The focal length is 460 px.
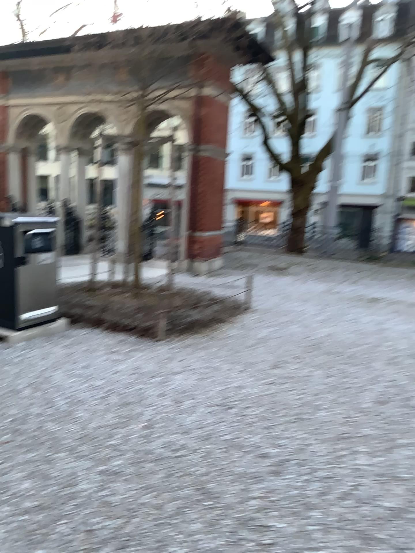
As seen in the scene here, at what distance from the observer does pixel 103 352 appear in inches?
190

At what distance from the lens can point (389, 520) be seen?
2342mm

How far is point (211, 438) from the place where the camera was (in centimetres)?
310

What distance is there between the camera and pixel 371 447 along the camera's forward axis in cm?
310

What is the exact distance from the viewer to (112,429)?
314 centimetres

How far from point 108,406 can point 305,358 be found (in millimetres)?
2258

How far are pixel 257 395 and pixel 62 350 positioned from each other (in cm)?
214

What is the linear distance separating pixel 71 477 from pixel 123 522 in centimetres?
49

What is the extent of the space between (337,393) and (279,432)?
0.99m

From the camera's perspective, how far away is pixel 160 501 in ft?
7.94

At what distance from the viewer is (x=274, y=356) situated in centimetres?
492

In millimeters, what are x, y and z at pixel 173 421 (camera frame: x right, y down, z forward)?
(-245, 1095, 3324)

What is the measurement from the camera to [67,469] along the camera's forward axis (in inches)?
105

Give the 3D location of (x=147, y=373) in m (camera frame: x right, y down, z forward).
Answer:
(-0.56, 0.96, 4.27)

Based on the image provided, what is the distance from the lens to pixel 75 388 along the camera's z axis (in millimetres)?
3799

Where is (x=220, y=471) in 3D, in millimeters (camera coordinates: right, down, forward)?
(82, 1189, 2715)
